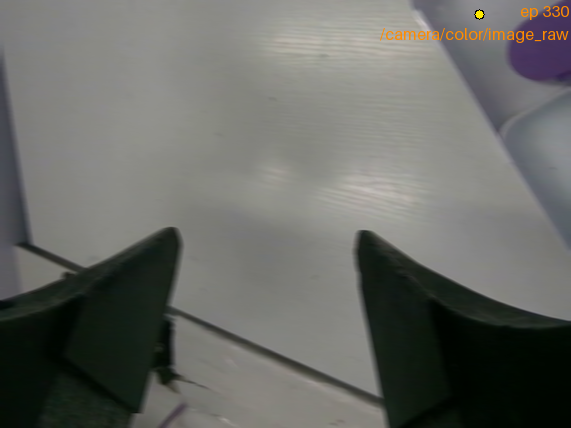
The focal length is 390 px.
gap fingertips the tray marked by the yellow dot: 22.7 centimetres
